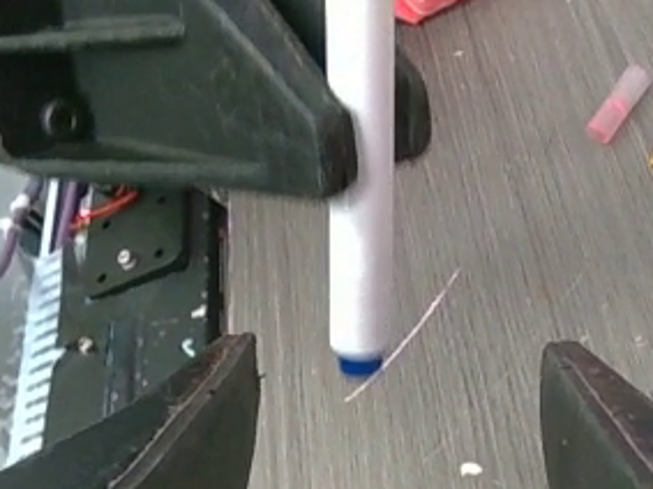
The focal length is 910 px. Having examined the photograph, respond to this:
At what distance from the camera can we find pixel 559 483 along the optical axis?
125mm

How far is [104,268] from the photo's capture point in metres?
0.534

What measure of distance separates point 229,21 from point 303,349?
1.048ft

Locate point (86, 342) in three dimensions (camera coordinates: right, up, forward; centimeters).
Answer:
(-13.1, -5.4, 51.4)

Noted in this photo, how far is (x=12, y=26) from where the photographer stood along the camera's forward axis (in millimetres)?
168

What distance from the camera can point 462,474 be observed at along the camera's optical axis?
1.192ft

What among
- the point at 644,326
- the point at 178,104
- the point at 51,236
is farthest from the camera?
the point at 51,236

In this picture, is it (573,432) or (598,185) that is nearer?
(573,432)

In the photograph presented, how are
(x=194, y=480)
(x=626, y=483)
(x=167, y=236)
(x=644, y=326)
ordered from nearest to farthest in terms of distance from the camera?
(x=626, y=483)
(x=194, y=480)
(x=644, y=326)
(x=167, y=236)

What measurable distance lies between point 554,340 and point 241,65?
272 mm

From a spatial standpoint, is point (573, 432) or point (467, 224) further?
point (467, 224)

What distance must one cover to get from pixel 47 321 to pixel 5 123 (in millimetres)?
395

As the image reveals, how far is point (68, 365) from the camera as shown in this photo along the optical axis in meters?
0.514

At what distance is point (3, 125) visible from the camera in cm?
17.0

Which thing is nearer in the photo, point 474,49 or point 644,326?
point 644,326

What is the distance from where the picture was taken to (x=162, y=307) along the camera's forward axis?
50.4 centimetres

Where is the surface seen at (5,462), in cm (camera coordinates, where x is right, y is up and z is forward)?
(-17.0, -11.7, 49.9)

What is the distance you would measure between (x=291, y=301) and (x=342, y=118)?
339 millimetres

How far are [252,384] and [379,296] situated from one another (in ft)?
0.084

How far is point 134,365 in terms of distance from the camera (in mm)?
493

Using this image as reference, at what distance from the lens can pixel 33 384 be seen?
52.2cm

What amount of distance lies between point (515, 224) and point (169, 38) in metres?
0.295

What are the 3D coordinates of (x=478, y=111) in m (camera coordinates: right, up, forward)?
(0.079, 0.069, 0.466)
